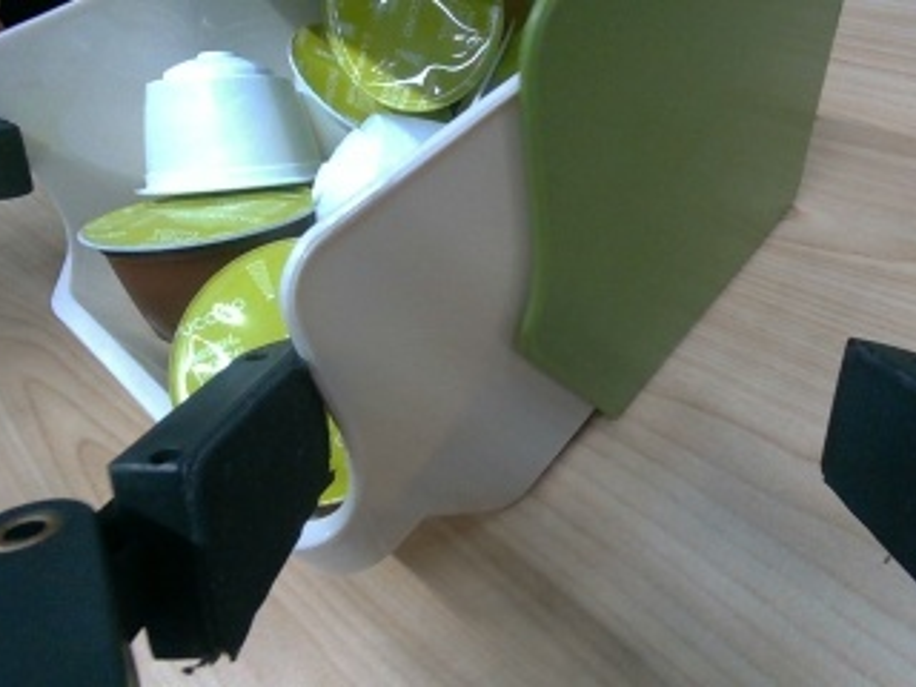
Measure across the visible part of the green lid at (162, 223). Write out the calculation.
True size ~ 5.4 cm
Endpoints: (80, 232), (311, 209)
Size in pixels = sqrt((311 - 80)**2 + (232 - 209)**2) = 232 px
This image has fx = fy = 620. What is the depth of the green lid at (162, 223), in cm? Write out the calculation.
Distance = focal length * true size / size in pixels = 620 * 5.4 / 232 = 14.4 cm
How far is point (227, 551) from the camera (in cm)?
6.8
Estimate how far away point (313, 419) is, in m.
0.086
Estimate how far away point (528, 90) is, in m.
0.085
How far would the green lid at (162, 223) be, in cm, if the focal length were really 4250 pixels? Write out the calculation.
Distance = focal length * true size / size in pixels = 4250 * 5.4 / 232 = 98.9 cm
